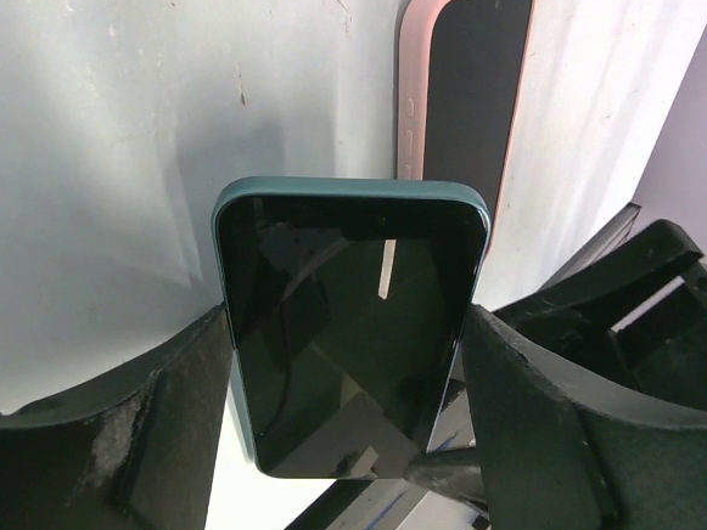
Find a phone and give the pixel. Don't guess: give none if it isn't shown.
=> (x=349, y=316)
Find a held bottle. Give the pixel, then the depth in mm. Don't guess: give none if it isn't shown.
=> none
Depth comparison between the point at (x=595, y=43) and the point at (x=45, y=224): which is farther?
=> the point at (x=595, y=43)
